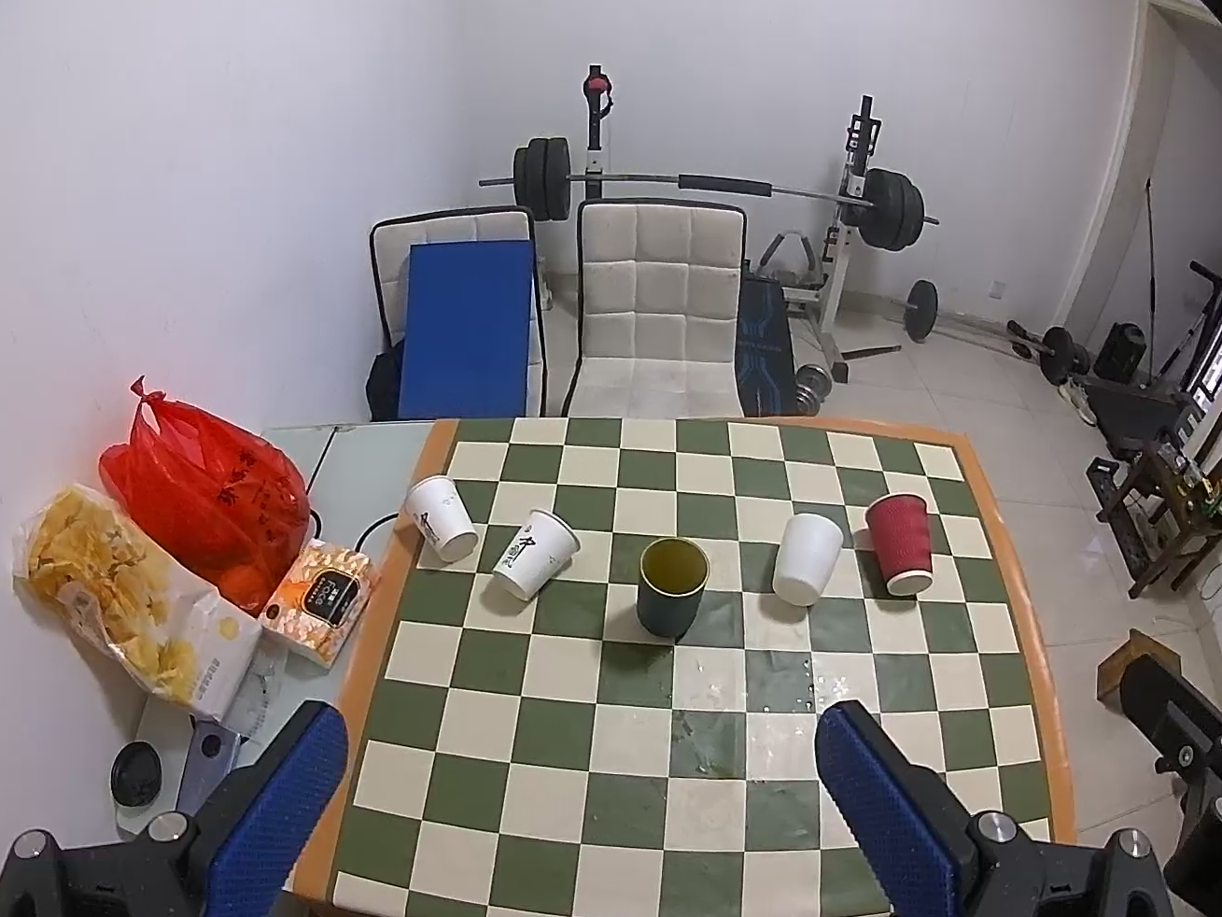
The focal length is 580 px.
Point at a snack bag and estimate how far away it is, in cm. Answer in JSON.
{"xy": [119, 592], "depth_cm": 47.1}
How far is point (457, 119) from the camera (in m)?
1.631
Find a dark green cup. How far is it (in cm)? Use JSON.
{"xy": [675, 566], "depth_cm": 59.2}
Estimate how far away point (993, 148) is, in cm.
155.0
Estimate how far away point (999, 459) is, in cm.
178.3
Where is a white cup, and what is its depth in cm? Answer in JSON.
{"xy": [809, 541], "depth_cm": 61.9}
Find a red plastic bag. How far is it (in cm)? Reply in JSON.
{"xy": [213, 495], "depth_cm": 57.5}
